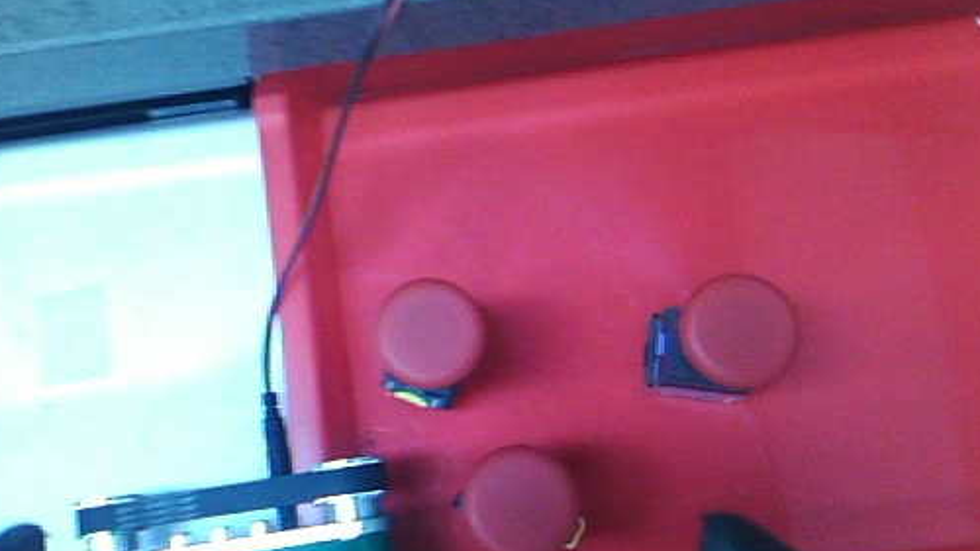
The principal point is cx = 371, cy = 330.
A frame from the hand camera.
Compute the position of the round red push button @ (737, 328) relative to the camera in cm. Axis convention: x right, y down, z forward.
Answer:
(12.0, -0.1, 31.7)
